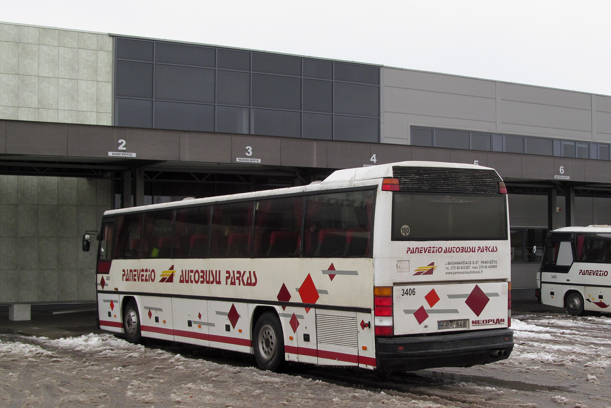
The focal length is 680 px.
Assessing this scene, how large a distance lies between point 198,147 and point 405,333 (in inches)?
485

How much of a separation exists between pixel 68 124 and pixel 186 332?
798 centimetres

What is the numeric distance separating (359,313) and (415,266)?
0.94 m

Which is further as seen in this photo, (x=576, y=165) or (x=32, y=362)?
(x=576, y=165)

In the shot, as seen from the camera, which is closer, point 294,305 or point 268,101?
point 294,305

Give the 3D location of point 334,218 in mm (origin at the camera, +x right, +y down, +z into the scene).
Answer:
(404, 205, 9477)

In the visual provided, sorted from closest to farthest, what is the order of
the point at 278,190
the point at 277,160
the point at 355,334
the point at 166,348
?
the point at 355,334 < the point at 278,190 < the point at 166,348 < the point at 277,160

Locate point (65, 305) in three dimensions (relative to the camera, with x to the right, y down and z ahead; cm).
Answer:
(-849, 360, 2405)

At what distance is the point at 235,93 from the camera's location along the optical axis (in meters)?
26.3

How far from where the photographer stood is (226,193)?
26517mm

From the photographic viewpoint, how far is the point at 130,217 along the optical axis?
15.0 meters

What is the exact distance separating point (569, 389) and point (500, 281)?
163 centimetres

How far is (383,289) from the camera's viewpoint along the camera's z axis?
8563mm

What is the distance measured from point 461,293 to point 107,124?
61.2ft

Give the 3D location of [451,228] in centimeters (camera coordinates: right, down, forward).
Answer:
(196, 33, 914)

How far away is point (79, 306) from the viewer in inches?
962

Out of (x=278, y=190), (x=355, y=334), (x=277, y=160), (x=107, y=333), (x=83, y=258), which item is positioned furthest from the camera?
(x=83, y=258)

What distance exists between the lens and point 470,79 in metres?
31.2

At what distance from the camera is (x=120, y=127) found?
61.0 ft

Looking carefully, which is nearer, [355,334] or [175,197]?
[355,334]

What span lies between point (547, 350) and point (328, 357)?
510cm

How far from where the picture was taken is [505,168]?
956 inches

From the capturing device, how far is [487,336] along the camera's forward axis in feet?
29.8
